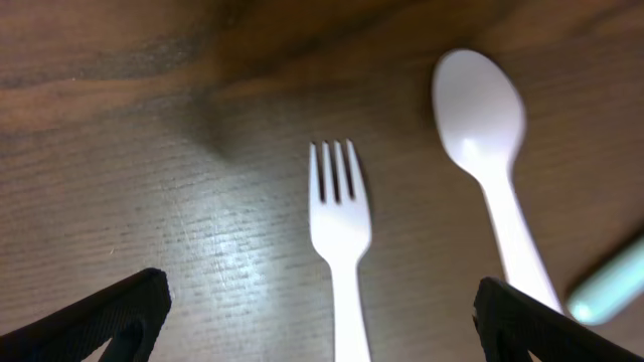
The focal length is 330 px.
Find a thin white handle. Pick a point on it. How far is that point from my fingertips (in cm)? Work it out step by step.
Where the fingertips would meet: at (318, 299), depth ≈ 9.5 cm
Thin white handle: at (526, 276), depth ≈ 16.2 cm
Forward = object depth − fingertip depth = 16.2 − 9.5 = 6.7 cm
Right of the fingertips ≈ 10.4 cm
Down from the fingertips ≈ 1.3 cm
Distance = √(forward² + right² + down²) = √(6.7² + 10.4² + 1.3²) = 12.4 cm
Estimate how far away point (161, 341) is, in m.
0.163
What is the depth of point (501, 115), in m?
0.130
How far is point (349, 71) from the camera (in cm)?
12.9
